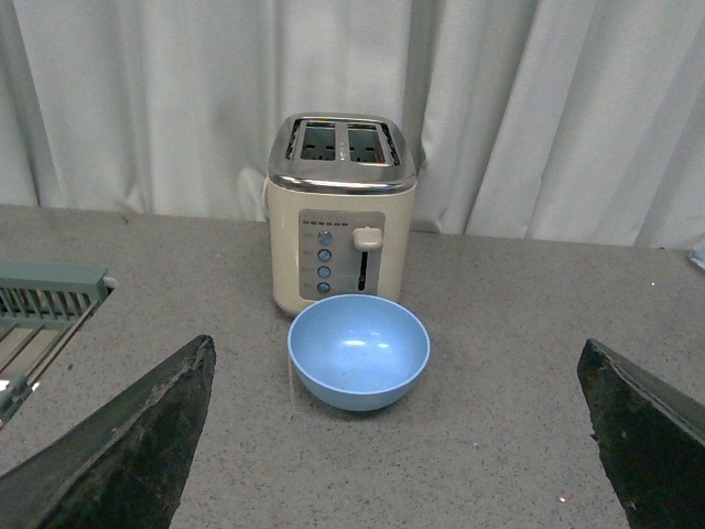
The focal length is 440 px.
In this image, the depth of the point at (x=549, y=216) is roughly 70.6 centimeters.
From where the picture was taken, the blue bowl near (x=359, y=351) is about 47.7 centimeters away.
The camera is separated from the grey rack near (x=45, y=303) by 59.6 centimeters.
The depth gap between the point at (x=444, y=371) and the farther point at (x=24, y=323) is 12.4 centimeters.
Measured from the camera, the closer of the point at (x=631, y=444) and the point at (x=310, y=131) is the point at (x=631, y=444).
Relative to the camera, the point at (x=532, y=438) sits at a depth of 40.4 centimeters.
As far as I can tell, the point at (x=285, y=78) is 61.8 centimeters from the camera.
